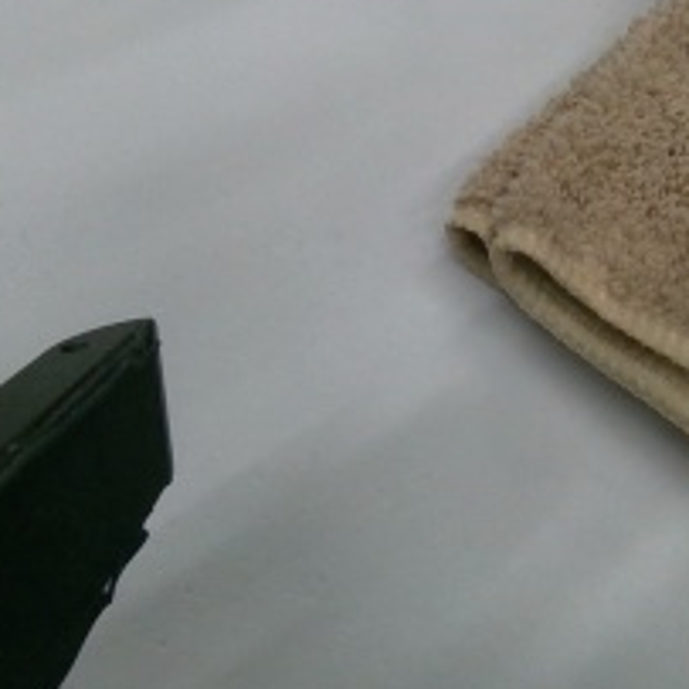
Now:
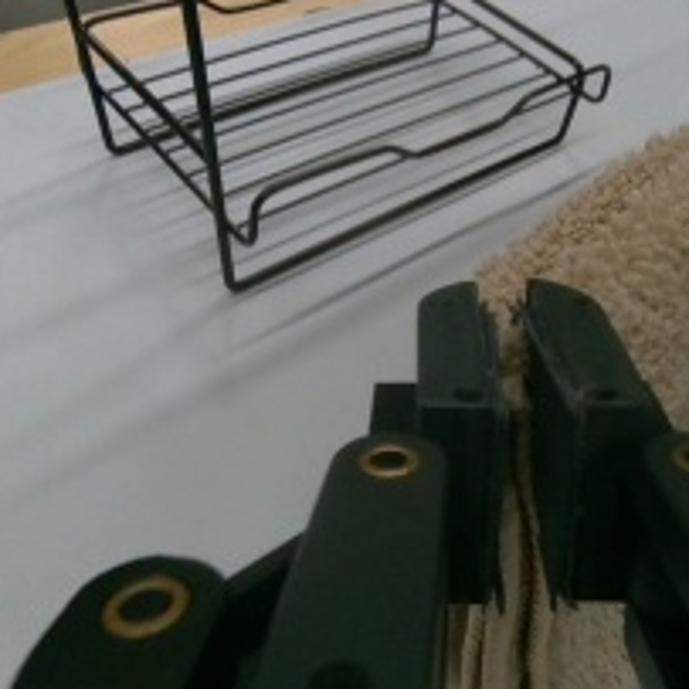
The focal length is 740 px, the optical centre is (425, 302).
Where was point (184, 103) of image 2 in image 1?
out of view
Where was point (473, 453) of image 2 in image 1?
on the gripper
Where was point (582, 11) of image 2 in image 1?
out of view
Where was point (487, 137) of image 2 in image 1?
out of view
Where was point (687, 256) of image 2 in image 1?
moved
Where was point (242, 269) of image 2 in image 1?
out of view
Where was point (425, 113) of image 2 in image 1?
out of view
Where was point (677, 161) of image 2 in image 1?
moved
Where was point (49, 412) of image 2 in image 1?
out of view
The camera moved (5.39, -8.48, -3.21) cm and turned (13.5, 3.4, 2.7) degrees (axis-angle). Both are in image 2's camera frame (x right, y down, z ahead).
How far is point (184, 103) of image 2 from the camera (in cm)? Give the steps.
In image 1: out of view, so can't triangulate
Depth ≈ 37.2 cm
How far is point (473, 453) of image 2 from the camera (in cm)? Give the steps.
In image 1: it moves with the camera, so can't triangulate
Depth ≈ 7.9 cm
